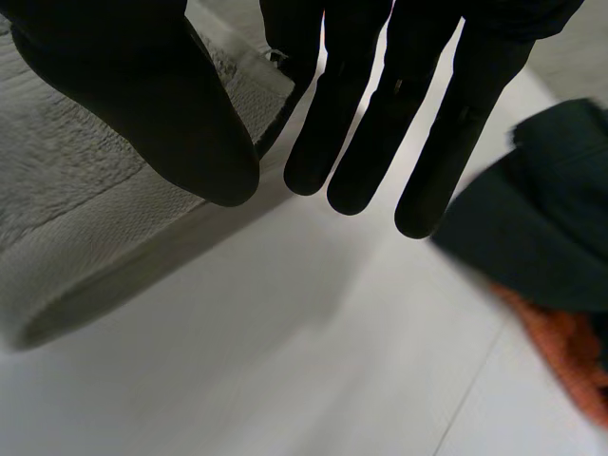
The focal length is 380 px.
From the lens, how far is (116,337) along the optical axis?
170 millimetres

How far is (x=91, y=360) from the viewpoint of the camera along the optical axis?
0.164 m

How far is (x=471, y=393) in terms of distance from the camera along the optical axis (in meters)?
0.236

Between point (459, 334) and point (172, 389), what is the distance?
0.180 m

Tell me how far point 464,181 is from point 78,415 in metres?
0.315

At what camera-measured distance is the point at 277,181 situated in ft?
0.742

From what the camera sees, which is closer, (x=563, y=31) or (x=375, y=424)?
(x=375, y=424)

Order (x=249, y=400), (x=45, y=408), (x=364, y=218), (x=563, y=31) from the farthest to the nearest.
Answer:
(x=563, y=31) → (x=364, y=218) → (x=249, y=400) → (x=45, y=408)

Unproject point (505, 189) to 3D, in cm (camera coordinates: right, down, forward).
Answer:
(14.4, -2.5, 26.0)

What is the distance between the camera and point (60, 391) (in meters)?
0.157

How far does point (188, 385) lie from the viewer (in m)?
0.176

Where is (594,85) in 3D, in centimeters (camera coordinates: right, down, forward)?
(41.2, -19.5, 52.0)

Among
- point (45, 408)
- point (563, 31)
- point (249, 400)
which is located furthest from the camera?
point (563, 31)

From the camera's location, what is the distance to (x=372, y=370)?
0.214 metres

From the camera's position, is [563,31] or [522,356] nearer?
[522,356]

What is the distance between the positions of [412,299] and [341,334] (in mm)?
57

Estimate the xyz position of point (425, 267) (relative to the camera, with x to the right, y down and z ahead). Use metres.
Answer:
(0.085, 0.029, 0.254)

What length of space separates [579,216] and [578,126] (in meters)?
0.056

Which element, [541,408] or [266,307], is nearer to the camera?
[266,307]

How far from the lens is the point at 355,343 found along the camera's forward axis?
0.214 metres

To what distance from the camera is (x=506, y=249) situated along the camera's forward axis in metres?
0.244

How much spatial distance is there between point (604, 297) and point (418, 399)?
0.123 metres

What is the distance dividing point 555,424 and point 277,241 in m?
0.230
